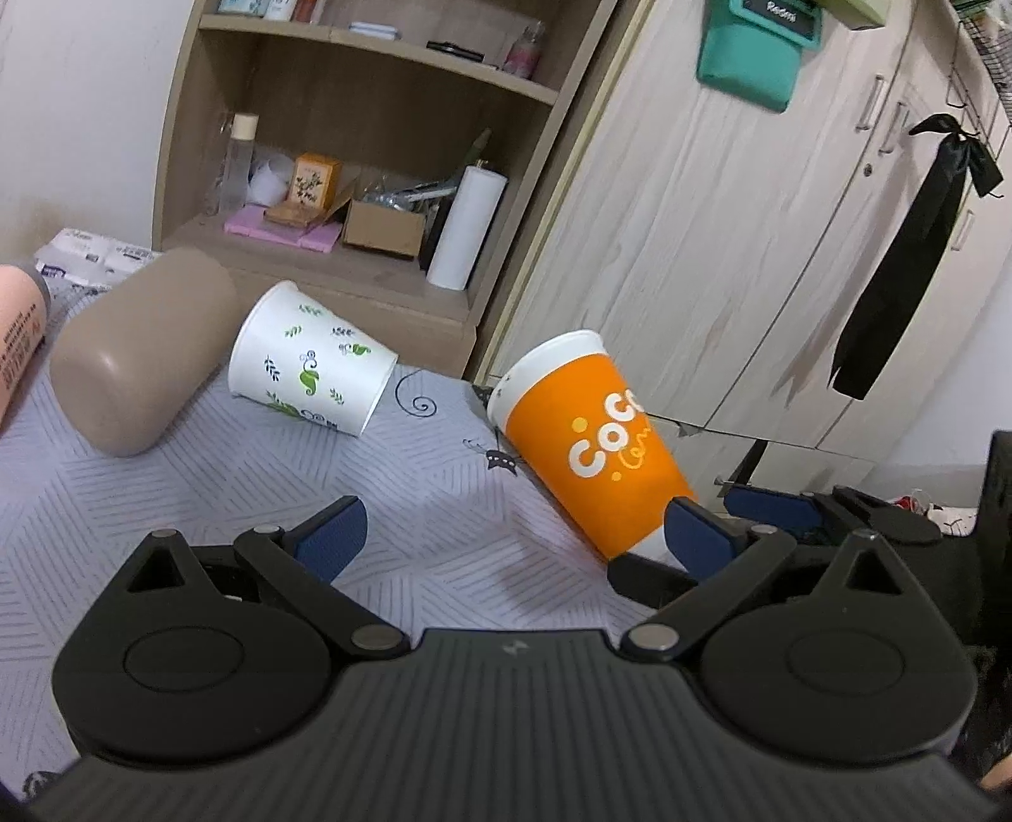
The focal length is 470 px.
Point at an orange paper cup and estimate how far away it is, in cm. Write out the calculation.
Location: (563, 406)
Edges: (548, 488), (651, 425)
Apparent size = sqrt((651 - 548)^2 + (488 - 425)^2) = 121 px
Real size ≈ 7.0 cm
Distance = focal length * real size / apparent size = 470 * 7.0 / 121 = 27.2 cm
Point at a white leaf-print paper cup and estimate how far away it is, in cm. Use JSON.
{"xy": [300, 361], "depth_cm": 22.4}
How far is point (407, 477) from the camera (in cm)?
25.6
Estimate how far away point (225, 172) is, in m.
0.58
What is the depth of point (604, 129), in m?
0.45
